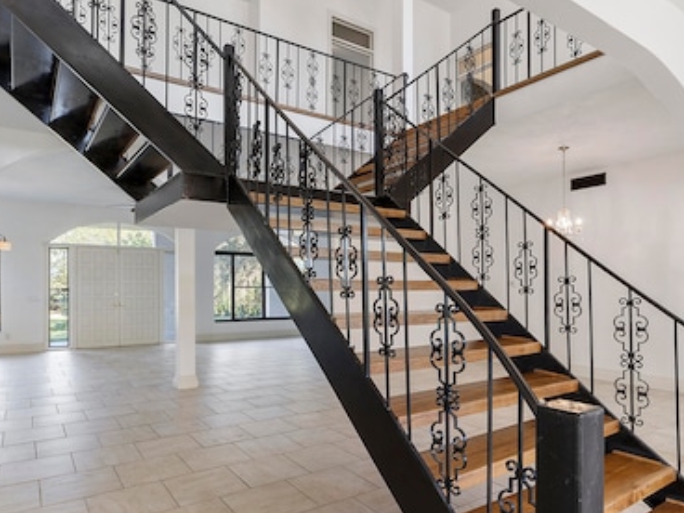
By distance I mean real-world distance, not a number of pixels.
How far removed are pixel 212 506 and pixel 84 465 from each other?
126cm

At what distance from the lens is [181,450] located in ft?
12.2

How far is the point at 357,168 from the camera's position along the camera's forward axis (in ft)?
20.7

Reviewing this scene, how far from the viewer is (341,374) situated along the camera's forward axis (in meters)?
2.33

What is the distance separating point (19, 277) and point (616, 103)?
9.92 metres

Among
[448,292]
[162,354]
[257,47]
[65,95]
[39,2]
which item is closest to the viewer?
[448,292]

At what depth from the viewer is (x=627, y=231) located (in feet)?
20.4

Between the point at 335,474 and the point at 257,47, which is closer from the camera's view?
the point at 335,474

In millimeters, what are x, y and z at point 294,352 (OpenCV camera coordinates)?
(-948, 1892, 9176)

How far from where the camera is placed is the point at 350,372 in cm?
227

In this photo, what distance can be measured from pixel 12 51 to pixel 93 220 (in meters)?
7.26

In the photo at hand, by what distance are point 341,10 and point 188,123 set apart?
4195mm

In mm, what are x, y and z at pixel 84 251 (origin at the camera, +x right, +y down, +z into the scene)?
(-5403, -78, 9762)

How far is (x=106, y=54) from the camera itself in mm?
3060

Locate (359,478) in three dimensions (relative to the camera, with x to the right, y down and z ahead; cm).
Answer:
(12, 156, 326)

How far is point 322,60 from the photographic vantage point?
24.6ft

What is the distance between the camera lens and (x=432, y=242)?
12.8ft

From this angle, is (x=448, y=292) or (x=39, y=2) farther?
(x=39, y=2)

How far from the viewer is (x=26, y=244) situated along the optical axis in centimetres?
900

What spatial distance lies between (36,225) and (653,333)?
1044 cm

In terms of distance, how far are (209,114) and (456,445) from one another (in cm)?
432

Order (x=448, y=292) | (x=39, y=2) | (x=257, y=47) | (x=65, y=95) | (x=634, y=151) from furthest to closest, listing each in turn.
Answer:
(x=257, y=47) → (x=634, y=151) → (x=65, y=95) → (x=39, y=2) → (x=448, y=292)

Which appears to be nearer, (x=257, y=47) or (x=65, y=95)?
(x=65, y=95)
